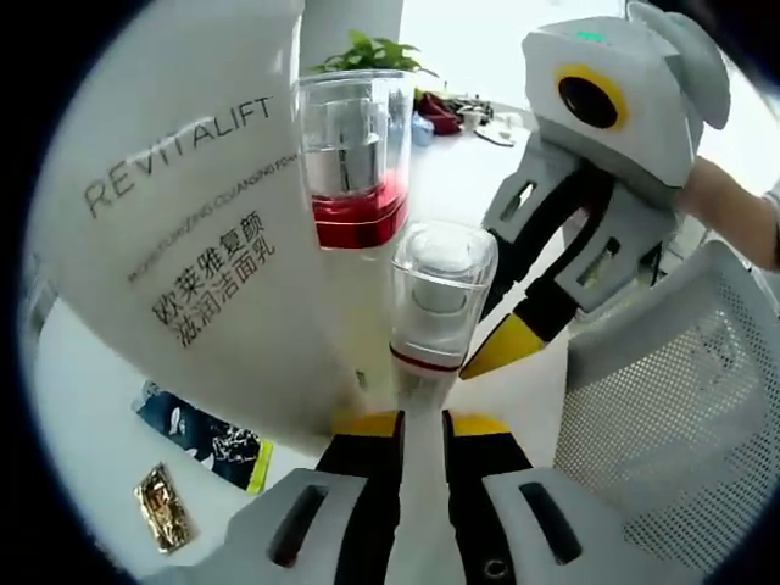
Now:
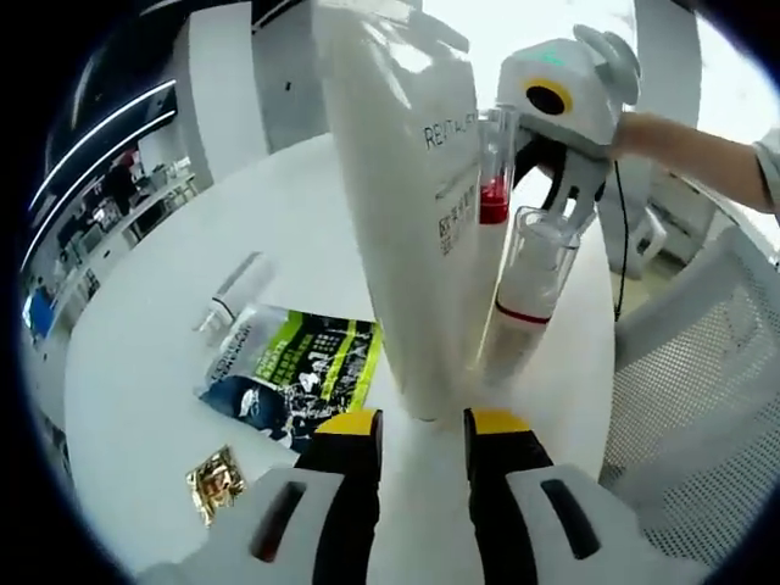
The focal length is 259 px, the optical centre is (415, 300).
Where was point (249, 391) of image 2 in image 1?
[176, 409]
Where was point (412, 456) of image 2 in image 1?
hidden
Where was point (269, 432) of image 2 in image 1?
[195, 452]
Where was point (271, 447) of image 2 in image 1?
[196, 468]
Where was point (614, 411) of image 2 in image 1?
[564, 442]
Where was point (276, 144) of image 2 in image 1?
hidden
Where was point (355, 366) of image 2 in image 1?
hidden
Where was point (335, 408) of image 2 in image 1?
[251, 433]
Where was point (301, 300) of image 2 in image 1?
hidden
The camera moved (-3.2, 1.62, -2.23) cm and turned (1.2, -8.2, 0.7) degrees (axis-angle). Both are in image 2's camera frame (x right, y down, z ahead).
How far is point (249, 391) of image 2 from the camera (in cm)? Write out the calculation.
Same point in image 1: (176, 409)
Lens distortion: too large to triangulate
Depth by eye ≈ 16.6 cm
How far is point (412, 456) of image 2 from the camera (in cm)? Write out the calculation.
Same point in image 1: hidden, so can't triangulate
Depth by eye ≈ 14.1 cm
